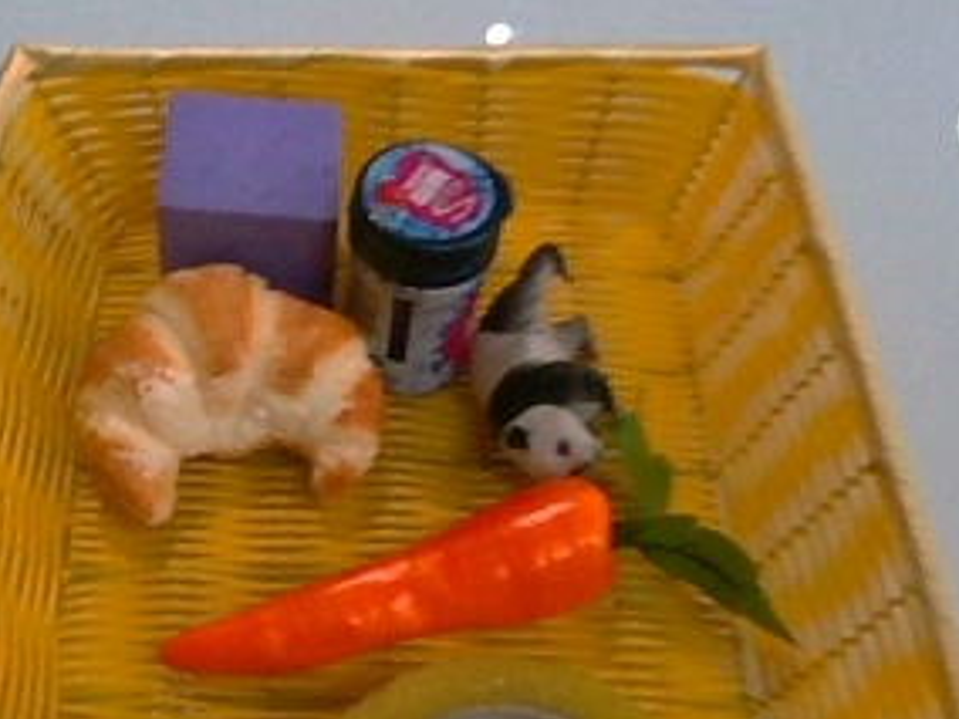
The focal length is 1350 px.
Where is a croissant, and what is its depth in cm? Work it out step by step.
Pixel: (231, 386)
Edge pixels: (75, 417), (369, 355)
Apparent size = √((369 − 75)² + (417 − 355)²) = 300 px
Physical size ≈ 9.3 cm
Depth = focal length × physical size ÷ apparent size = 1350 × 9.3 ÷ 300 = 41.9 cm
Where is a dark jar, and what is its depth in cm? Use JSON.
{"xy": [427, 258], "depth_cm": 40.2}
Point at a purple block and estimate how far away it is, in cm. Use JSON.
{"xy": [251, 194], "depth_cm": 42.8}
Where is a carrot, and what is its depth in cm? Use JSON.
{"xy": [400, 595], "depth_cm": 39.6}
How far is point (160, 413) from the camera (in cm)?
41.0
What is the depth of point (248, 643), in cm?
39.3
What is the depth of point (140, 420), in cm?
41.0
